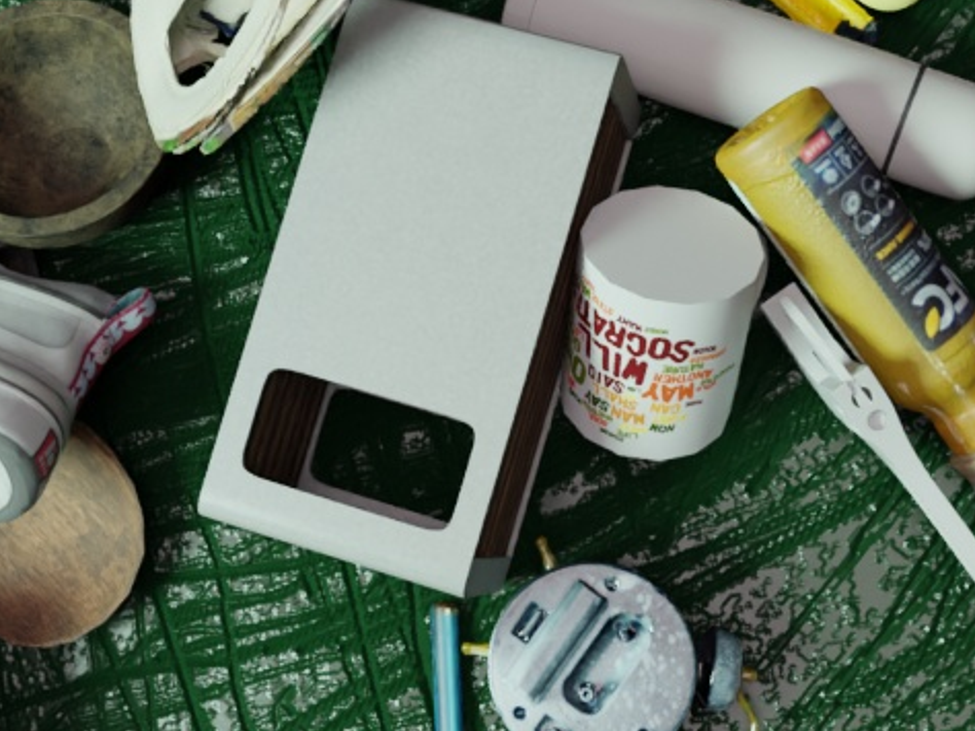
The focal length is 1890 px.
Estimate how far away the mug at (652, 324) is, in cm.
80.7
